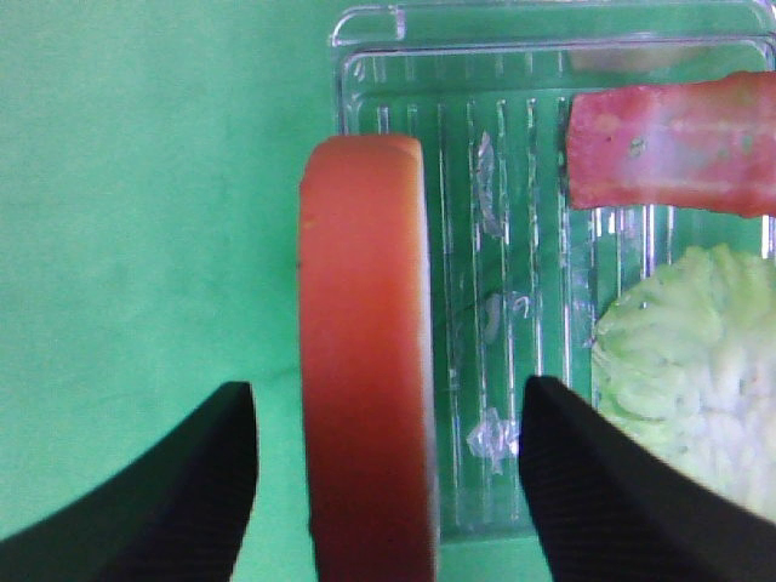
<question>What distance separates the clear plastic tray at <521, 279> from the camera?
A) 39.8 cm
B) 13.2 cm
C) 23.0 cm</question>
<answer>C) 23.0 cm</answer>
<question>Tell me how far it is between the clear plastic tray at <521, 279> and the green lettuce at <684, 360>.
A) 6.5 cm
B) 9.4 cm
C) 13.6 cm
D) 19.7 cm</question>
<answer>A) 6.5 cm</answer>
